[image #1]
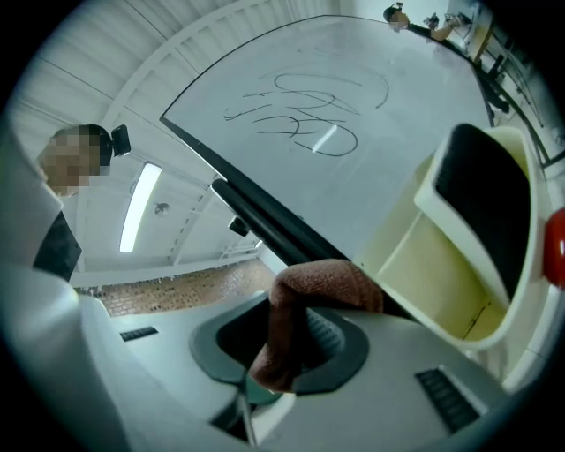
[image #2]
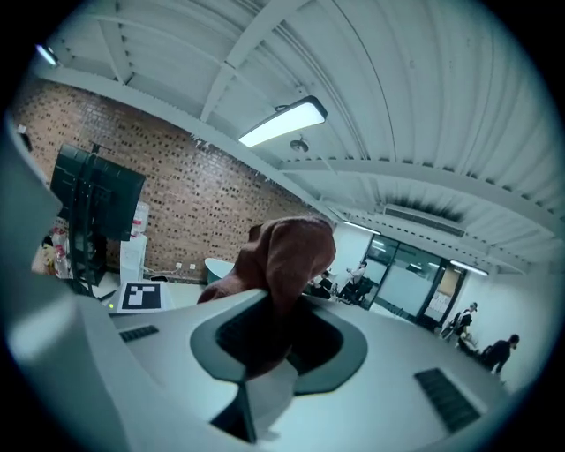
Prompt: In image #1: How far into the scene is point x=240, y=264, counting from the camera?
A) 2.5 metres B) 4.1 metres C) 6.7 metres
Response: B

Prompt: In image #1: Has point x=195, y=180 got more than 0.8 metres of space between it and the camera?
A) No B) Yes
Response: B

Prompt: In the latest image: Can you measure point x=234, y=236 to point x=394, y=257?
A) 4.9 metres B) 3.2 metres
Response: A

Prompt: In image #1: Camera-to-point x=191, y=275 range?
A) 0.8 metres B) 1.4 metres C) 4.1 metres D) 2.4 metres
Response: D

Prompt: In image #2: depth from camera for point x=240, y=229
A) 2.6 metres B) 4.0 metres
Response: A

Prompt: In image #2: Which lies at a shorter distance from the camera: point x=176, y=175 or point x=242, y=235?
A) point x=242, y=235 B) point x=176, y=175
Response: B

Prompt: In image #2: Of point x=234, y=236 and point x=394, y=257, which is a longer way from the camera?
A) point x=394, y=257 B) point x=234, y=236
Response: A

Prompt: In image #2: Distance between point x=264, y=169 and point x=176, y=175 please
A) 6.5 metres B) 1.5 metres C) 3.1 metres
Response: B

